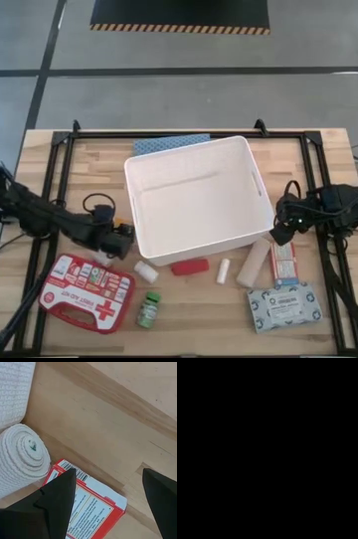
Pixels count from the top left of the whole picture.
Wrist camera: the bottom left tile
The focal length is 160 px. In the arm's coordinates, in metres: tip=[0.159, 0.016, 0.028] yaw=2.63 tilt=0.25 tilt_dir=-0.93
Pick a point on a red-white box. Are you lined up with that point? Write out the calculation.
Red-white box: pixel (86, 509)
Going straight down, the gripper lands at: (120, 458)
Error right in the image ≈ -0.027 m
Error up in the image ≈ -0.044 m
Image right, in the arm's axes = (cos(yaw), sin(yaw)) = (cos(2.63), sin(2.63)) = (-0.872, 0.490)
Image up, in the arm's axes = (-sin(yaw), cos(yaw)) = (-0.490, -0.872)
Move = error right * image right + error up * image up = -0.027 * (-0.872, 0.490) + (-0.044) * (-0.490, -0.872) = (0.045, 0.025) m
Target = tip + move = (0.159, 0.016) + (0.045, 0.025) = (0.204, 0.041) m
Distance to move = sqrt(0.045^2 + 0.025^2) = 0.051 m
Lined up (within 0.02 m)? 0.051 >= 0.02, so no
